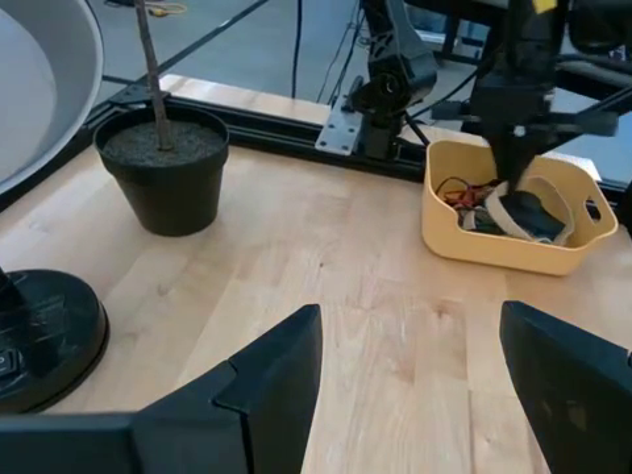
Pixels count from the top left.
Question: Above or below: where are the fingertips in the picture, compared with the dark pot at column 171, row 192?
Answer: Below

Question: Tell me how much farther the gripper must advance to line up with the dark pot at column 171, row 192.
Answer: 29.3 centimeters

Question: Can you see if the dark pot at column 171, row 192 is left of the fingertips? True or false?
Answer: True

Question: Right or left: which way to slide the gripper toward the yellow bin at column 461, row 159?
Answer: Right

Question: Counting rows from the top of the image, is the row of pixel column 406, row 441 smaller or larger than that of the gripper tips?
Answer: Larger

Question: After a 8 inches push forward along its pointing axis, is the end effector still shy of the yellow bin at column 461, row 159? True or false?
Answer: True

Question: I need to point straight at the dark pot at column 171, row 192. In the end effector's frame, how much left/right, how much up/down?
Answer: Left 19.7 centimeters, down 3.8 centimeters

